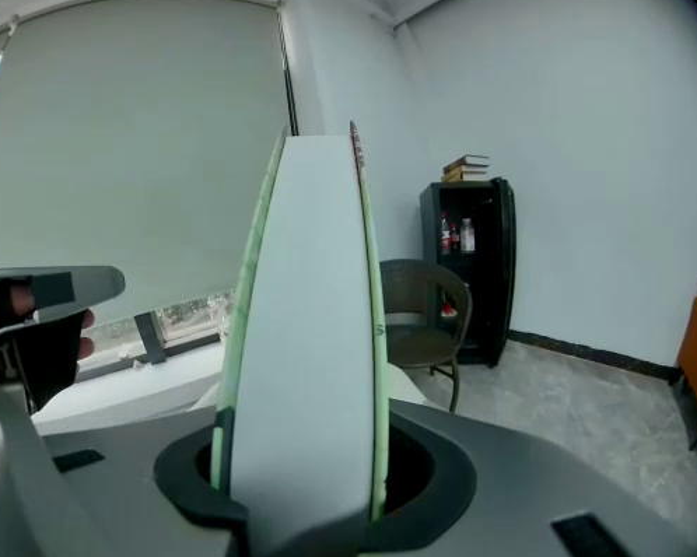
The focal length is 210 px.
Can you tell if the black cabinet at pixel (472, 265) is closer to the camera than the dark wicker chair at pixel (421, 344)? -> no
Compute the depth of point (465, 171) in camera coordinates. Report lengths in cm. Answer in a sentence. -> The z-distance from the camera to point (465, 171) is 100.4cm.
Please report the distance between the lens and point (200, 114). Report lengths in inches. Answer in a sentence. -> Point (200, 114) sits 28.3in from the camera.
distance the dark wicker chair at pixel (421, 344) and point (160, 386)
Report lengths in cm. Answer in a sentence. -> Measured point to point, the dark wicker chair at pixel (421, 344) and point (160, 386) are 102.2cm apart.
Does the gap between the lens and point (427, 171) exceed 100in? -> no
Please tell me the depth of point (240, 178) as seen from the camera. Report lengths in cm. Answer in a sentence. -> From the lens, point (240, 178) is about 89.7cm away.
